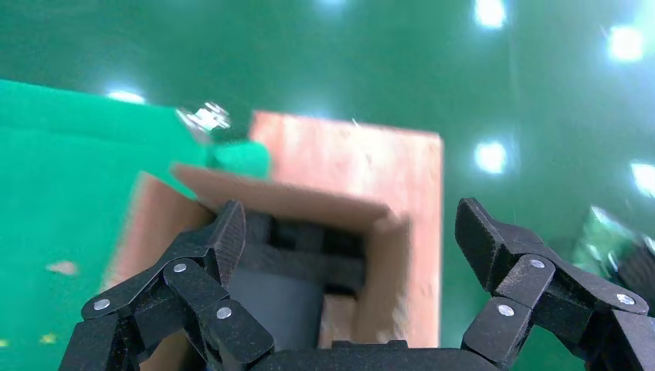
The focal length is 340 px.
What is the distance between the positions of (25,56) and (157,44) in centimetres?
20.3

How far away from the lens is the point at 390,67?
0.584 meters

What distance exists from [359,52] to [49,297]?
612 mm

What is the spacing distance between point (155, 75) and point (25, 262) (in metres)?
0.338

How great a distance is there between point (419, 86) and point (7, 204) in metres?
0.672

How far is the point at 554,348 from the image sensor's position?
0.533 m

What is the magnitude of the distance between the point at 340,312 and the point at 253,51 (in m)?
0.448

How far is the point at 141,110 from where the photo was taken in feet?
1.759

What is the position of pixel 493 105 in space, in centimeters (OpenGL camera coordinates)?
(28.9, 14.7, -59.0)

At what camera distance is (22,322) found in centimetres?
47.3

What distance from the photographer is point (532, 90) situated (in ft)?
1.970

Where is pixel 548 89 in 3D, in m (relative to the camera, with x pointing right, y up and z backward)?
(0.395, 0.181, -0.604)

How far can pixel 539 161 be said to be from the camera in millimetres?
582

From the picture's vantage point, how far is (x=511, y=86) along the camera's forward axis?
598 mm

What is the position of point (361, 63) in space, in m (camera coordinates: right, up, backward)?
(0.054, 0.217, -0.581)

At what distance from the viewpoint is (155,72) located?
1.796ft

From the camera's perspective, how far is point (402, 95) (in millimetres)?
578

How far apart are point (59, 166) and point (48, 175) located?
19 mm
